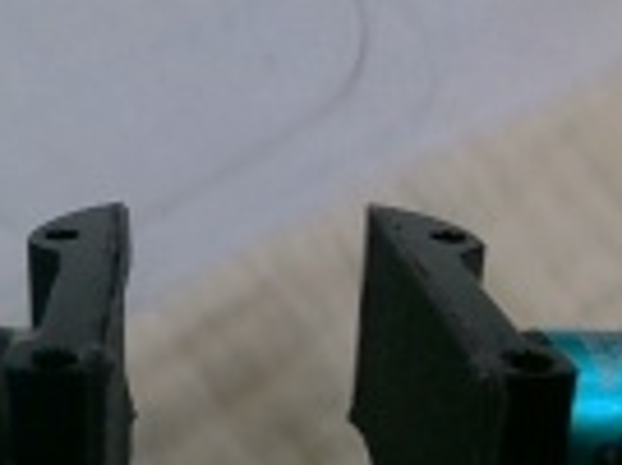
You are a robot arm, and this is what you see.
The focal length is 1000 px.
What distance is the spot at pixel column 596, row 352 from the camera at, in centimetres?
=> about 8.8 centimetres
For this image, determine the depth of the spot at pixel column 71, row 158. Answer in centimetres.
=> about 15.0 centimetres
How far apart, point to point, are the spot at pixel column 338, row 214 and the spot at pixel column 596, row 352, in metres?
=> about 0.070 metres
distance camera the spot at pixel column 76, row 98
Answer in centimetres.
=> about 15.6 centimetres
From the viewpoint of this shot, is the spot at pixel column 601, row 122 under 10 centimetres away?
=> no
